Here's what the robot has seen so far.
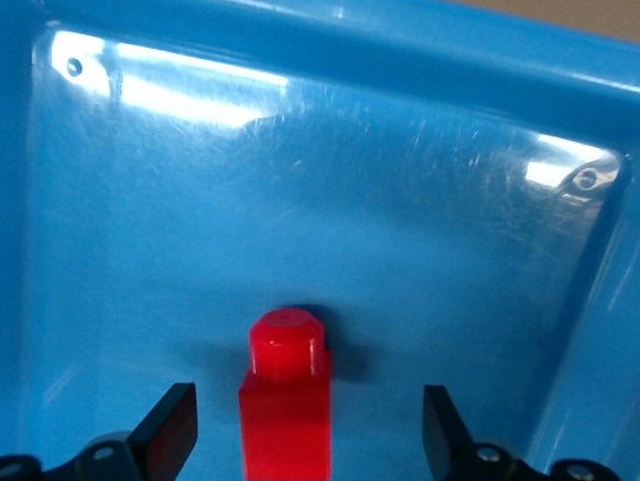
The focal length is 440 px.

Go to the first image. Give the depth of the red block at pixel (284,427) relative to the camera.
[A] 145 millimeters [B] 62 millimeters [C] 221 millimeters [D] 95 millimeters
A

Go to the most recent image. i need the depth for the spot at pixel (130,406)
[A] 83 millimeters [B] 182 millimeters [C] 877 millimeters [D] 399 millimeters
B

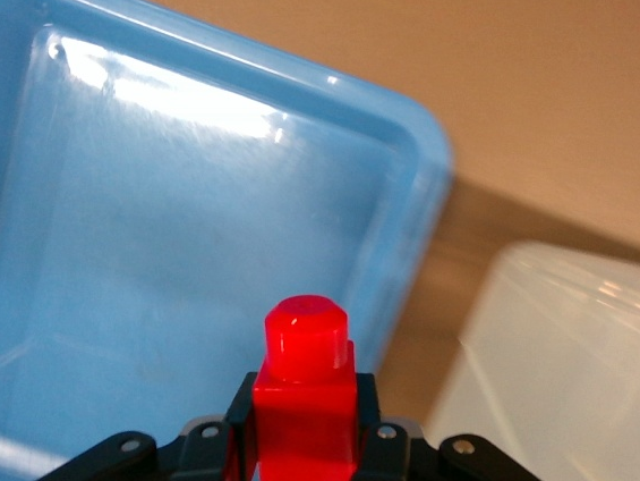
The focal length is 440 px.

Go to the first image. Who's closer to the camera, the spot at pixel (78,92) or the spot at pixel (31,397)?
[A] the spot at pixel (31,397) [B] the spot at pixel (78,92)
B

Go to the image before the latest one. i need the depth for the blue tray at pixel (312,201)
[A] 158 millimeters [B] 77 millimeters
A

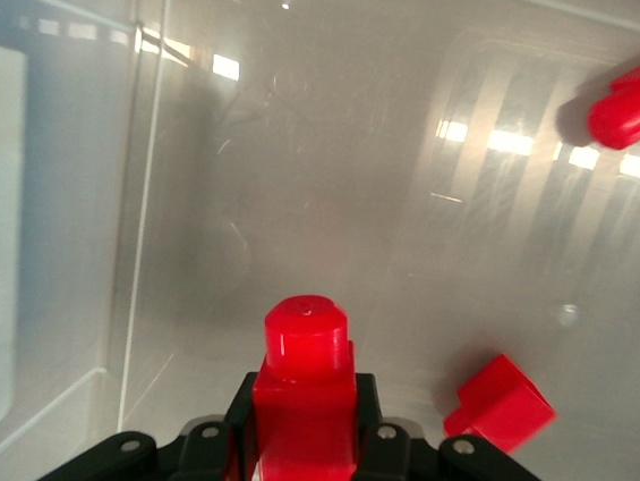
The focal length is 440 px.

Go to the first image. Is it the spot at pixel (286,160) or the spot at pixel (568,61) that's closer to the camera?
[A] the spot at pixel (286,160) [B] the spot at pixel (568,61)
B

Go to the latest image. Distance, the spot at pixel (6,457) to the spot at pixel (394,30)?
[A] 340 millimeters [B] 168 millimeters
A

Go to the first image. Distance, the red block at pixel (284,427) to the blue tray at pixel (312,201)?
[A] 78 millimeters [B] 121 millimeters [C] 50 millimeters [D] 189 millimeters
A

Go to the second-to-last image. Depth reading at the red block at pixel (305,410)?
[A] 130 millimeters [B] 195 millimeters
A

